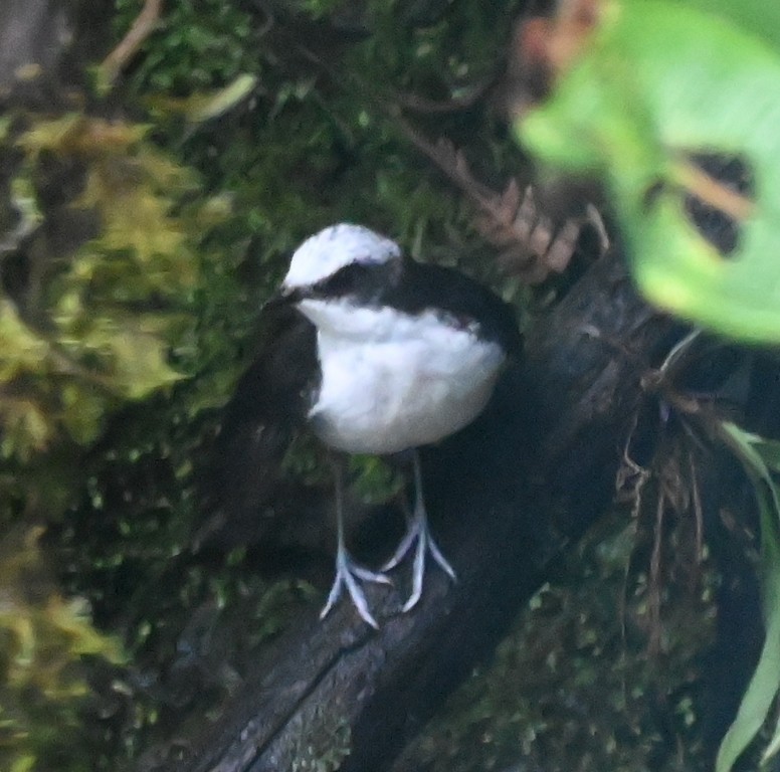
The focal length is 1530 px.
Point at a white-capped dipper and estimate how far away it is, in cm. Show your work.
Location: (392, 368)
Edge pixels: (386, 238), (404, 609)
Span in pixels = √((404 − 386)² + (609 − 238)²) = 371 px
True span ≈ 10.3 cm
Distance from the camera = focal length × true span / span in pixels = 1530 × 10.3 / 371 = 42.5 cm
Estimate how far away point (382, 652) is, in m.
0.42
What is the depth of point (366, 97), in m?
0.47
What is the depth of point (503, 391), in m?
0.45
